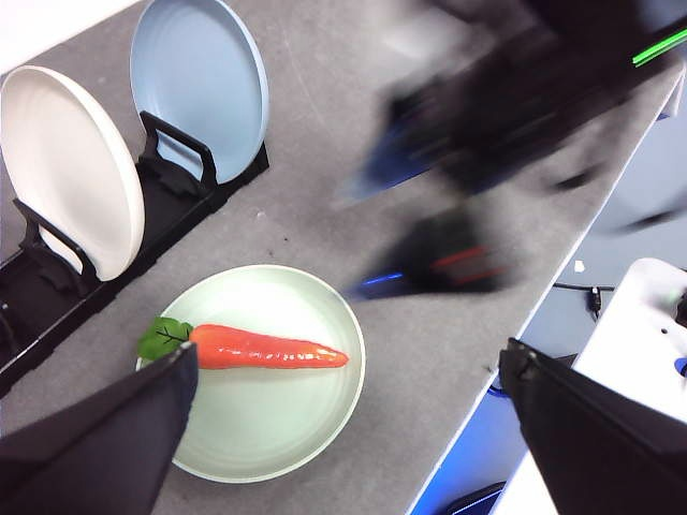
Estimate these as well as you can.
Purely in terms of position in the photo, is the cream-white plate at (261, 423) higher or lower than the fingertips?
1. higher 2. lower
2
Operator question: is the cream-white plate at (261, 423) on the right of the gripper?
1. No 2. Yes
1
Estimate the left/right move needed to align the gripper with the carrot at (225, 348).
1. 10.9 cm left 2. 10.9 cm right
1
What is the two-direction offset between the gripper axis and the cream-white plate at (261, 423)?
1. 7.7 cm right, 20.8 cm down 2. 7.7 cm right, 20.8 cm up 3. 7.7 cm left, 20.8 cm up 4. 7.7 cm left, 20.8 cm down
4
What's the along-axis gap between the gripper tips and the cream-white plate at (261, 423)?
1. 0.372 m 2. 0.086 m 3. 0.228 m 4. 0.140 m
3
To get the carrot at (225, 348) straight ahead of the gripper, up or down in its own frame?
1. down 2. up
1
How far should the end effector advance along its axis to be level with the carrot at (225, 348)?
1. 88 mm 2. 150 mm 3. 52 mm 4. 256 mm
4
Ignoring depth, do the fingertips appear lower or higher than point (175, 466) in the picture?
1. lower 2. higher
2
